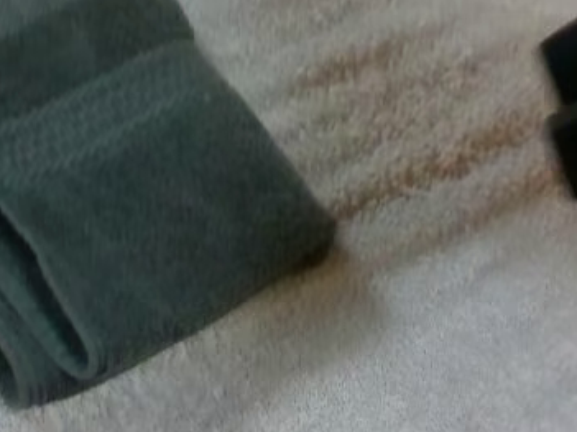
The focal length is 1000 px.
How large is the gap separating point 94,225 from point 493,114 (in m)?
0.225

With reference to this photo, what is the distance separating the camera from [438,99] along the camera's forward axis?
19.74 inches

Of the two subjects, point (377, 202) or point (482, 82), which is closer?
point (377, 202)

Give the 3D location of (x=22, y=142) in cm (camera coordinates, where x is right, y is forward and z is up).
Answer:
(-10.4, 39.1, 2.9)

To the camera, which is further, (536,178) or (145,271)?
(536,178)

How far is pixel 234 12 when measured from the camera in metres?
0.466

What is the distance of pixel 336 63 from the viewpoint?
48.2cm

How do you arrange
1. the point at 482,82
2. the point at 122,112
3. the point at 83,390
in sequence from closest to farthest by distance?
the point at 83,390
the point at 122,112
the point at 482,82

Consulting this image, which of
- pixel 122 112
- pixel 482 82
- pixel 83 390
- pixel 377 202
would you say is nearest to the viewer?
pixel 83 390

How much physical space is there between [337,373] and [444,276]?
77mm

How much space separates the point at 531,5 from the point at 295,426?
275 millimetres

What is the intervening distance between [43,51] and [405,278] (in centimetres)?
18.6

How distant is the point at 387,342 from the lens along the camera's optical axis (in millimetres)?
443

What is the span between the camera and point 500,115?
0.516 meters

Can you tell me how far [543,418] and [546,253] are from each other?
0.083m

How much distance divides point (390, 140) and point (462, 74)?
6.2cm

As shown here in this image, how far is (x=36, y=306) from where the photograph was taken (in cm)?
36.6

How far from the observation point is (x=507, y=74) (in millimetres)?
527

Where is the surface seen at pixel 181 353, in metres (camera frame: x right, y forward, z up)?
(-0.043, 0.400, -0.056)

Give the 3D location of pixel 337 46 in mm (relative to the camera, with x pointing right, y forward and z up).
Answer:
(23, 485, 80)

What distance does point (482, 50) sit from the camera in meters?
0.526

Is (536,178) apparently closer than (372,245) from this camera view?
No

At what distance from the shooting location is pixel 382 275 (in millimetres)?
454
